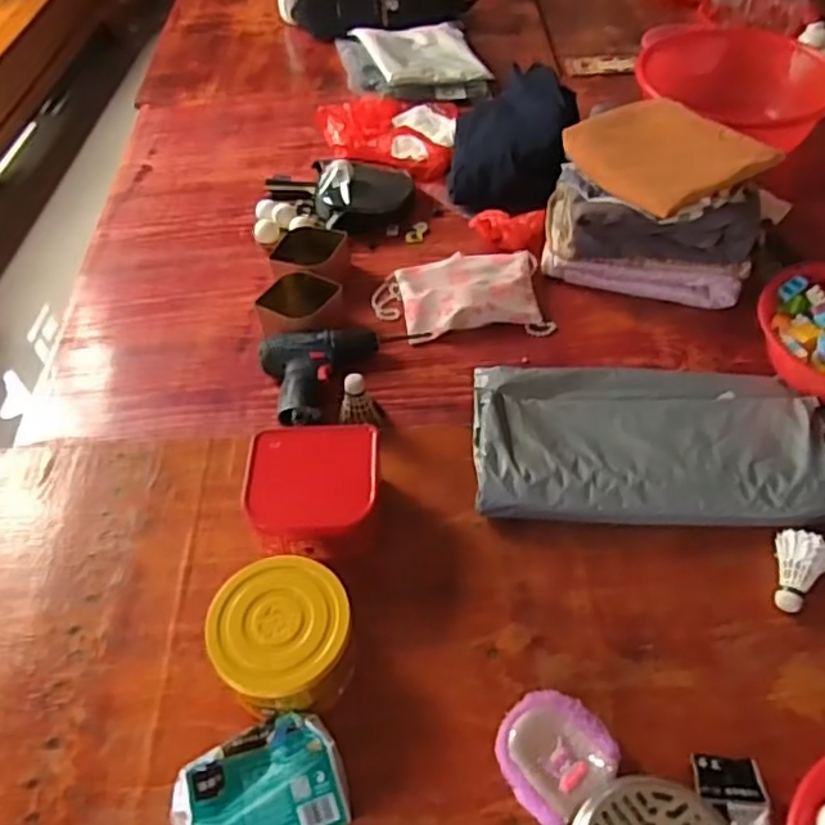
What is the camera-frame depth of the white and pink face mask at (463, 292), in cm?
112.1
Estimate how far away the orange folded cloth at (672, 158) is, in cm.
103.4
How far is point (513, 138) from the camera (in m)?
1.204
